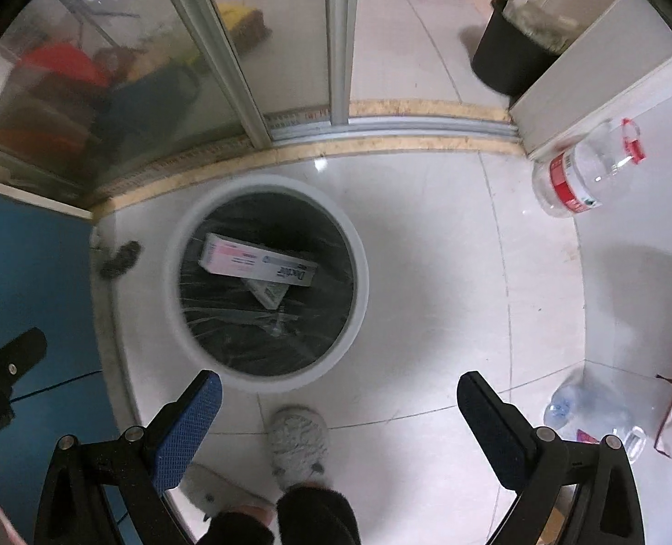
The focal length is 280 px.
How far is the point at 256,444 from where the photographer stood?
1.822 ft

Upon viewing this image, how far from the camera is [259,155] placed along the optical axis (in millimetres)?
606

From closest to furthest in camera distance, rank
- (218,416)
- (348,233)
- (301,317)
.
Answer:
(348,233), (301,317), (218,416)

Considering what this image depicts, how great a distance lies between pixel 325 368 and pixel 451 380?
0.41 metres

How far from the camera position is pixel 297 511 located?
0.39 m

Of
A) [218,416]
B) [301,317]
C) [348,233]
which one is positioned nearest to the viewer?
[348,233]

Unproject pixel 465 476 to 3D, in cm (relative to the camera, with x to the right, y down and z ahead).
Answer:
(35.1, 53.7, 55.9)

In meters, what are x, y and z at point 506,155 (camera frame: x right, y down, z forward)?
(0.447, -0.319, 0.612)

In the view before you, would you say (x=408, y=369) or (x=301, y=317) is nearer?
(x=301, y=317)

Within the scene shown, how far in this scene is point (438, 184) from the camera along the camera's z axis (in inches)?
23.72

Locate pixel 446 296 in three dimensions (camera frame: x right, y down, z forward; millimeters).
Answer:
(239, 49, 587)

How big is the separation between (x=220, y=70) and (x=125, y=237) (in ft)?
1.65

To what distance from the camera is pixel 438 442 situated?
0.57 meters

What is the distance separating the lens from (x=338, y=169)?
0.60 metres

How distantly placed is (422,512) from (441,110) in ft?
3.56

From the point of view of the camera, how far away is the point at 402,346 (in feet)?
1.90

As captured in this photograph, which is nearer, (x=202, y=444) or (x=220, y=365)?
(x=220, y=365)

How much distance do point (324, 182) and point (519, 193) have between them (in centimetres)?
49.1

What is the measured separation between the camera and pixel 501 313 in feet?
1.92

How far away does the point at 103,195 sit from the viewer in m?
0.58

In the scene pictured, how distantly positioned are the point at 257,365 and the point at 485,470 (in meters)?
0.69

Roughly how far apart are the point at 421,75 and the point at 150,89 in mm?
663
